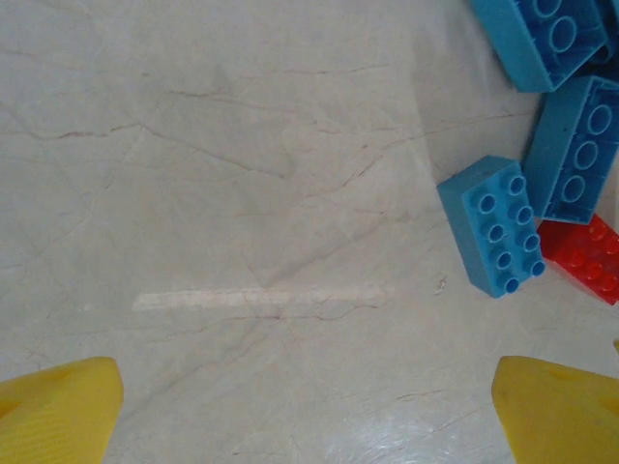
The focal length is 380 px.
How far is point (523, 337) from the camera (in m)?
0.233
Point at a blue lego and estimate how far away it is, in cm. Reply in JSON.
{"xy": [485, 200], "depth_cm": 16.9}
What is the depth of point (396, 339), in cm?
20.6
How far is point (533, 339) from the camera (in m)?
0.236
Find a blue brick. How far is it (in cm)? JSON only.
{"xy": [543, 39], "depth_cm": 15.1}
